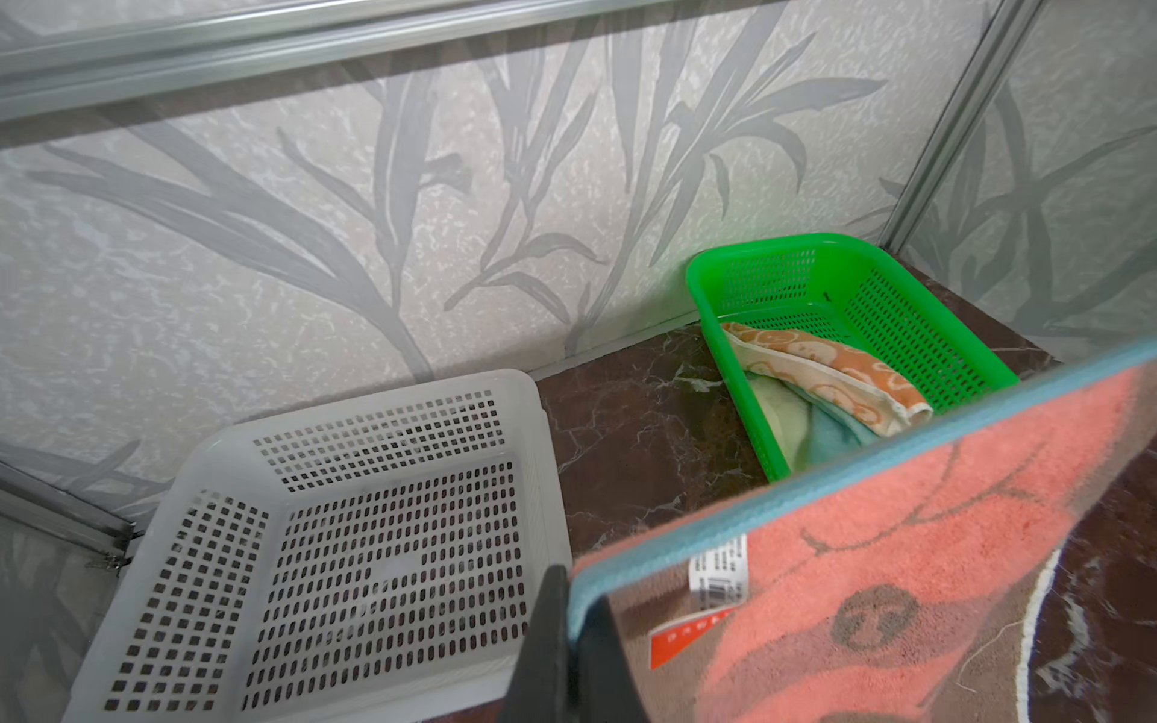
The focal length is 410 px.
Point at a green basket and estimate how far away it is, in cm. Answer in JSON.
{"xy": [821, 284], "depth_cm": 59.5}
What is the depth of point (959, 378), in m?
0.439
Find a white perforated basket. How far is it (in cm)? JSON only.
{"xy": [355, 535], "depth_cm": 43.5}
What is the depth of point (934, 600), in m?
0.155
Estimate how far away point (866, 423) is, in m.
0.387
